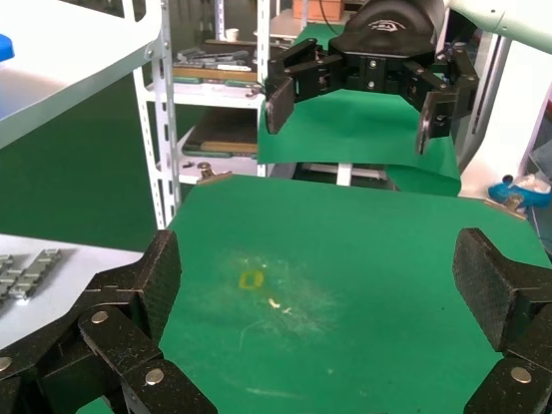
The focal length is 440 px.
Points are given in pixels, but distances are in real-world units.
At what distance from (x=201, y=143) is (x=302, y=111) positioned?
1.962ft

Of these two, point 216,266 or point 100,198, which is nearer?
point 216,266

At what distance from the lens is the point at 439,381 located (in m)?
0.465

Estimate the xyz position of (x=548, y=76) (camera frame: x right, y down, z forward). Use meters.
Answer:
(1.034, -0.497, 1.619)

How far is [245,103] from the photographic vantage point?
1.483 m

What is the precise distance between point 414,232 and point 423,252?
0.048 m

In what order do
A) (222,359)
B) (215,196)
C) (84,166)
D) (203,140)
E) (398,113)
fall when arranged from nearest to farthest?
(222,359) → (215,196) → (398,113) → (203,140) → (84,166)

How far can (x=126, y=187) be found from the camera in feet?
7.247

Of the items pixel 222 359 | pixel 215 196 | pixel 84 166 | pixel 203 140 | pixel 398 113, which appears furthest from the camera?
pixel 84 166

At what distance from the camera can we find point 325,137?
1350mm

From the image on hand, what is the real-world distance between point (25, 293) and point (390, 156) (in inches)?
41.62

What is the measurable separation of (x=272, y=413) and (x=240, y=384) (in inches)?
1.82

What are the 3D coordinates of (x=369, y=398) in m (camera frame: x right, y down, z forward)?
(0.098, 0.200, 0.445)

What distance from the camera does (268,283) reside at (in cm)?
57.8

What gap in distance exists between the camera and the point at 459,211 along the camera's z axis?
74.3 cm

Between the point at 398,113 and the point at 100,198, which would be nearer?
the point at 398,113

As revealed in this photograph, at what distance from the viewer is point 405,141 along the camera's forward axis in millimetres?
1328

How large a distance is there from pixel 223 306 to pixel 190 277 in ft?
0.228

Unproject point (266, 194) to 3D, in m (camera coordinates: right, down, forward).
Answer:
(-0.017, -0.022, 0.755)

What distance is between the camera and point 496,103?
170.8cm

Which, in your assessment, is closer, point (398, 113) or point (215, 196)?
point (215, 196)

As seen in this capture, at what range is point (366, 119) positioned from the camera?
1.302 m

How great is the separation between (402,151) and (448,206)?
24.38 inches
